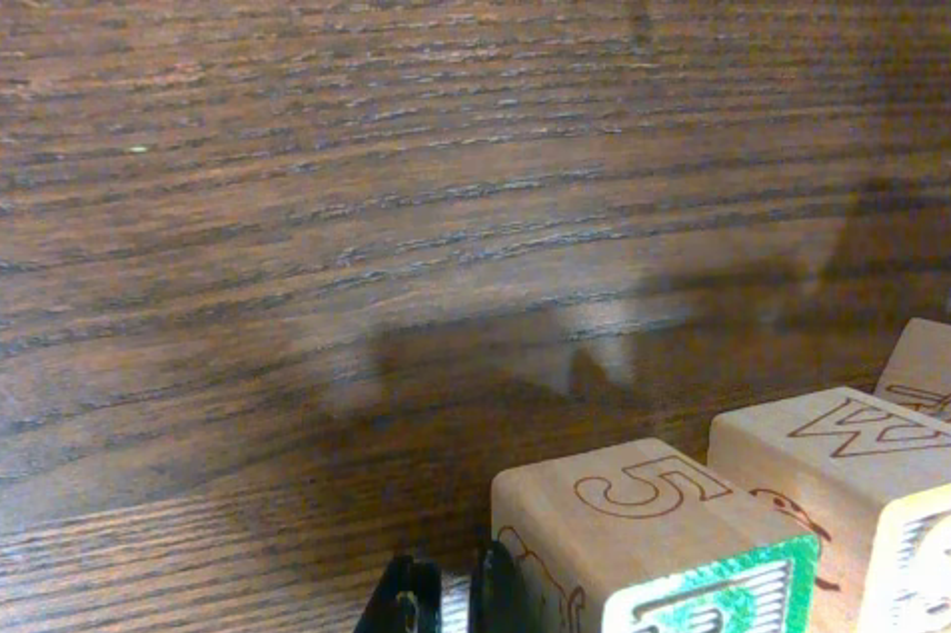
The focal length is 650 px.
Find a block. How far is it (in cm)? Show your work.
Pixel: (666, 568)
Edges: (524, 578), (812, 578)
Size in the image = 812 - 524 = 288 px
True size ~ 3.5 cm
Depth = focal length * true size / size in the image = 650 * 3.5 / 288 = 7.9 cm
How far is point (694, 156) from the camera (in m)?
0.094
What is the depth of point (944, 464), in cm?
8.8
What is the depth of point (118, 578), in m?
0.084
